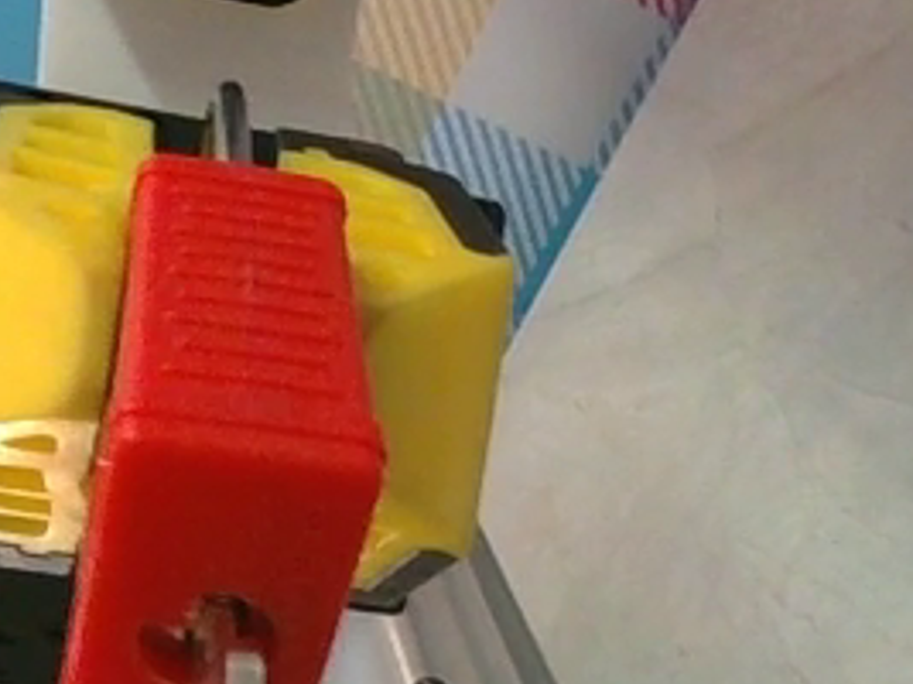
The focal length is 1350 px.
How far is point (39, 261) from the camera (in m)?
0.126
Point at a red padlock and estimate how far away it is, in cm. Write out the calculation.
Position in the image: (230, 429)
Edge pixels: (98, 464), (372, 508)
Size in pixels = √((372 - 98)² + (508 - 464)²) = 278 px
Real size ≈ 2.0 cm
Depth = focal length · real size / size in pixels = 1350 · 2.0 / 278 = 9.7 cm
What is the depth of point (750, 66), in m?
0.565
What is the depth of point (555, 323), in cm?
64.3
